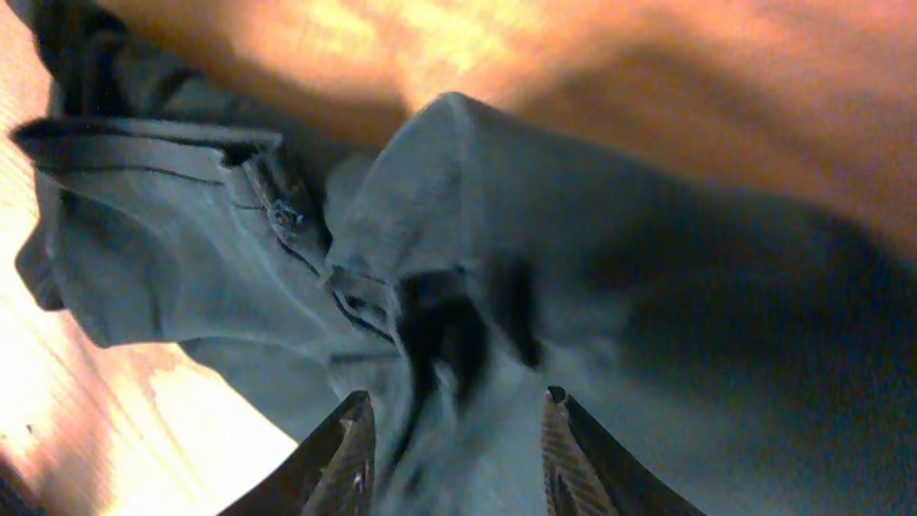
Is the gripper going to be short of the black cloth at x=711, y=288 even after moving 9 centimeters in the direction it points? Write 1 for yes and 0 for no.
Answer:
0
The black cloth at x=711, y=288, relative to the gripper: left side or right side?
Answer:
Confirmed: right.
